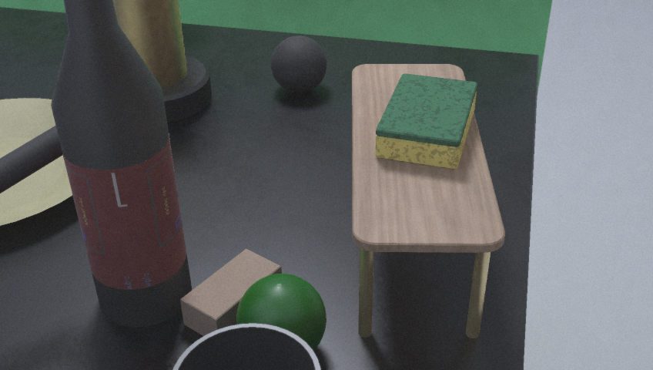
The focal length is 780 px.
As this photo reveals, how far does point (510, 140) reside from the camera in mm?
844

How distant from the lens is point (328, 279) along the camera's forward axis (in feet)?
2.178

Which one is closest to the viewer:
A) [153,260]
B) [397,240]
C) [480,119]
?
[397,240]

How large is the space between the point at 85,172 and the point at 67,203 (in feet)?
0.783

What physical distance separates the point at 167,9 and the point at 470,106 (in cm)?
37.9

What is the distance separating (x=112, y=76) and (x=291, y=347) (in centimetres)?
21.0

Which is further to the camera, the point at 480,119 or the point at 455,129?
the point at 480,119

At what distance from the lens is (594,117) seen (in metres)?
2.495

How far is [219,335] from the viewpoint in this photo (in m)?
0.477

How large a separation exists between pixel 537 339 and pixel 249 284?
4.056 ft

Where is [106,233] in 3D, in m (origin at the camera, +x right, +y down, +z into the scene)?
(-0.160, 0.036, 0.568)

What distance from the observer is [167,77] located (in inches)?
34.49

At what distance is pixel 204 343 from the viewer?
1.548 feet

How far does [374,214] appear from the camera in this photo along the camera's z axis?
55.2 centimetres

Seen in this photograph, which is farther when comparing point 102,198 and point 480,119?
point 480,119

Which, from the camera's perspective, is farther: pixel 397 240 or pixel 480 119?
pixel 480 119

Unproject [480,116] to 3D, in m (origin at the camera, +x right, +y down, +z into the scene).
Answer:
(0.176, -0.078, 0.888)

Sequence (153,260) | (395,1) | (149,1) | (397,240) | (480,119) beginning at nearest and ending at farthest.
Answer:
1. (397,240)
2. (153,260)
3. (149,1)
4. (480,119)
5. (395,1)

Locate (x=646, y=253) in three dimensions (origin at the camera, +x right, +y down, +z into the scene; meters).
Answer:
(0.796, 0.170, 1.943)

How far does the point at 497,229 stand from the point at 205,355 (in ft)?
0.700

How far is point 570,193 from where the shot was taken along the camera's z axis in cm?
215.4

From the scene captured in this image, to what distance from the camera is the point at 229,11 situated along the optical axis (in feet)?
3.912

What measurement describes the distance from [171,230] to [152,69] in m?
0.326
